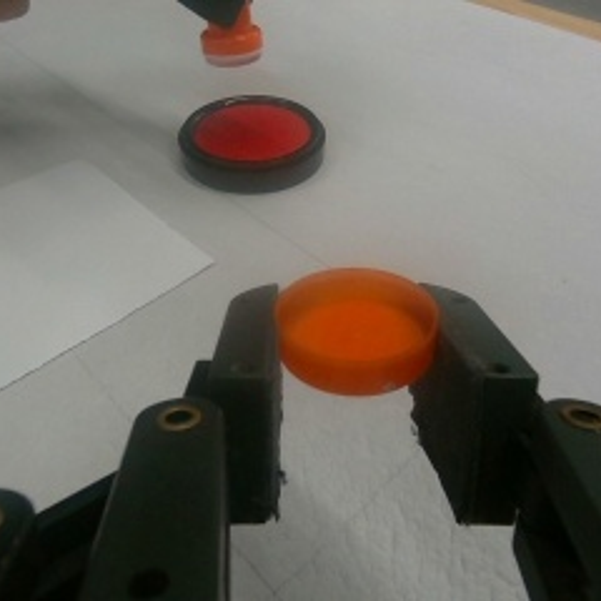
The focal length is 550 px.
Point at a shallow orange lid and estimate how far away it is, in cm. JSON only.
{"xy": [356, 319], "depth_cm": 8.3}
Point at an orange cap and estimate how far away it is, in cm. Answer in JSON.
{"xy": [231, 43], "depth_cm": 22.1}
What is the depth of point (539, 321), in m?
0.191
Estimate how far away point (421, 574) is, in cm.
13.3
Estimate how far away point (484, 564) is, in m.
0.135
